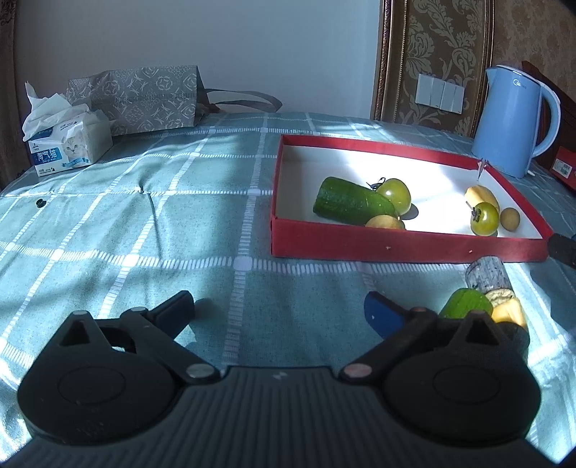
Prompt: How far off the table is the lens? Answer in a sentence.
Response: The camera is at 13.5 centimetres.

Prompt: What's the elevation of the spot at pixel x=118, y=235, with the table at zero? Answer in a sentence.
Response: It's 0.0 centimetres up.

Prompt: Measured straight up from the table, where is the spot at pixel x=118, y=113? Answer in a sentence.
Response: It's 5.2 centimetres up.

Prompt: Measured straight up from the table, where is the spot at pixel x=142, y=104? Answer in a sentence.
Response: Its height is 6.0 centimetres.

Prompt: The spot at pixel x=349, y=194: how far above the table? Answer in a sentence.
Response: It's 3.3 centimetres up.

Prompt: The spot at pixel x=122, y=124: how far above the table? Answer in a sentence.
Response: Its height is 3.1 centimetres.

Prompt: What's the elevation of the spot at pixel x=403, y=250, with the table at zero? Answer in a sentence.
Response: Its height is 1.5 centimetres.

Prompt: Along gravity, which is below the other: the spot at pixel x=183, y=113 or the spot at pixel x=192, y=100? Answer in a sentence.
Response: It's the spot at pixel x=183, y=113.

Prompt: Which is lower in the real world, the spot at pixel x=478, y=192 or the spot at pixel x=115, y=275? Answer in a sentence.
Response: It's the spot at pixel x=115, y=275.

